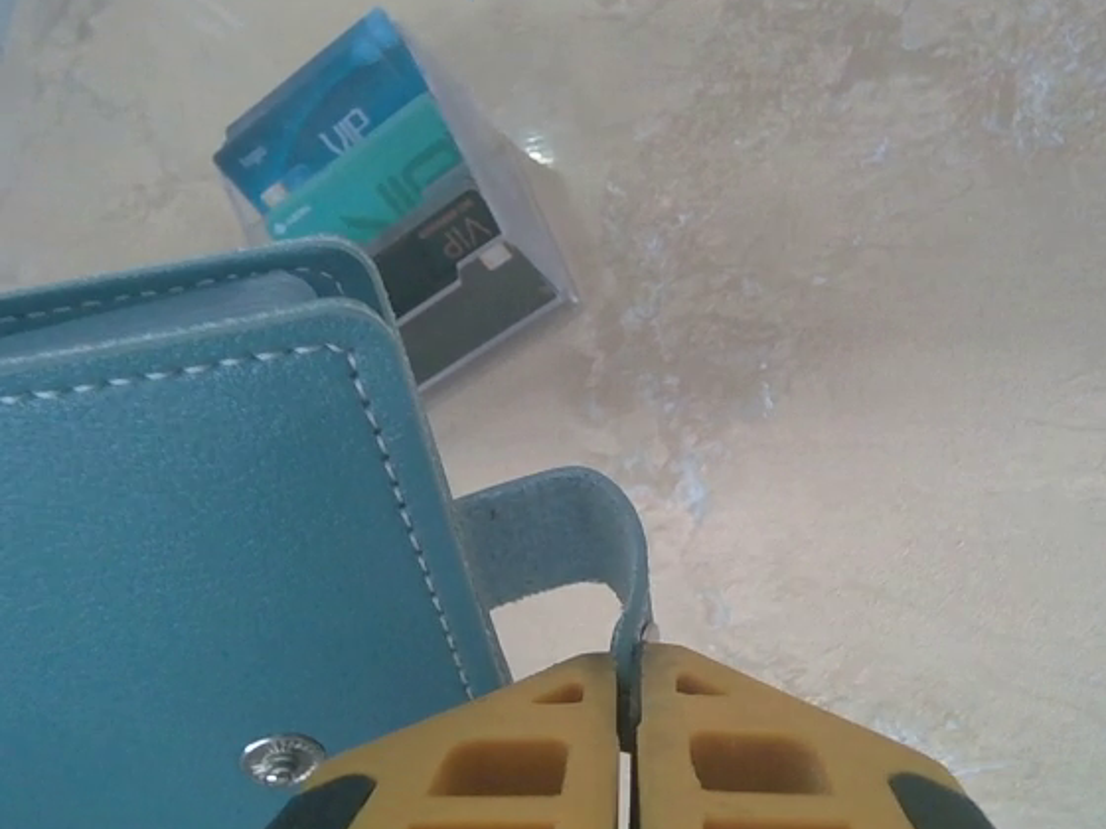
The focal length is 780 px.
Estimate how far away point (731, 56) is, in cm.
31.6
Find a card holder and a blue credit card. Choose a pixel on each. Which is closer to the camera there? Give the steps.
Card holder: at (243, 561), depth ≈ 7.5 cm
Blue credit card: at (366, 75), depth ≈ 30.4 cm
Compare the depths: 7.5 < 30.4
Closer: card holder
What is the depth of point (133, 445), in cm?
6.7
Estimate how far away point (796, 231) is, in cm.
29.0
